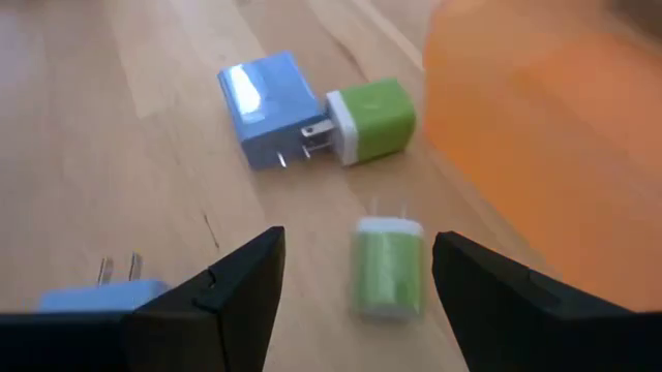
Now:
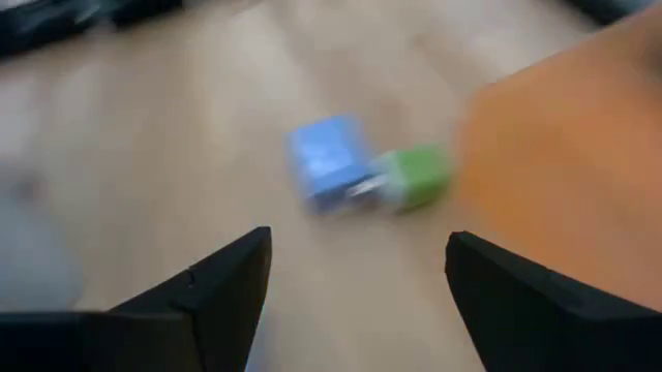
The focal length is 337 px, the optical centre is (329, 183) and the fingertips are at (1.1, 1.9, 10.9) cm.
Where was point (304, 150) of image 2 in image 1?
[233, 88]
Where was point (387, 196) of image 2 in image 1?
[337, 144]
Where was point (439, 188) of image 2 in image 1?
[403, 133]
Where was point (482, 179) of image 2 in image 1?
[450, 127]
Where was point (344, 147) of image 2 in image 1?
[281, 85]
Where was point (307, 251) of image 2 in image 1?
[240, 210]
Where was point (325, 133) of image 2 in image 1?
[259, 71]
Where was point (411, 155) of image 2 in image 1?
[366, 91]
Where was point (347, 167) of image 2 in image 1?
[285, 108]
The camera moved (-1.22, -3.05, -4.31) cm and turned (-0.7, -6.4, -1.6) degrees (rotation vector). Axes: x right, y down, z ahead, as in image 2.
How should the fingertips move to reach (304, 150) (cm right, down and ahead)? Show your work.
Same point in image 1: (233, 88)
Lens distortion: small
Corrected for the turn = (233, 88) rotated by (0.7, 6.4, 1.6) degrees = (275, 84)
Shift in y = 84 - 150 = -66 px
Pixels from centre = 84 - 183 = -99 px
Depth = (focal length * move down - pixels from centre * move ahead) / shift = (337 * (-3.05) - (-99) * (-4.31)) / (-66) = (-1027.85 - 426.69) / (-66) = -1454.54 / (-66) = 22.0 cm
Right of the camera = (x - centre x) * depth / focal length = (304 - 329) * 22.0 / 337 = -1.6 cm
Down from the camera = (y - centre y) * depth / focal length = (150 - 183) * 22.0 / 337 = -2.2 cm
From the fingertips = (right, down, depth) - fingertips = (-1.6, -2.2, 22.0) - (1.1, 1.9, 10.9) = (-2.7, -4.1, 11.1) cm
Is that point where the fingertips would close? no
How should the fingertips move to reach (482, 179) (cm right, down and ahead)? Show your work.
Same point in image 1: (450, 127)
Lens distortion: small
Corrected for the turn = (450, 127) rotated by (0.7, 6.4, 1.6) degrees = (496, 124)
Shift in y = 124 - 179 = -55 px
Pixels from centre = 124 - 183 = -59 px
Depth = (focal length * move down - pixels from centre * move ahead) / shift = (337 * (-3.05) - (-59) * (-4.31)) / (-55) = (-1027.85 - 254.29) / (-55) = -1282.14 / (-55) = 23.3 cm
Right of the camera = (x - centre x) * depth / focal length = (482 - 329) * 23.3 / 337 = 10.6 cm
Down from the camera = (y - centre y) * depth / focal length = (179 - 183) * 23.3 / 337 = -0.3 cm
From the fingertips = (right, down, depth) - fingertips = (10.6, -0.3, 23.3) - (1.1, 1.9, 10.9) = (9.5, -2.2, 12.4) cm
Is that point where the fingertips would close? no
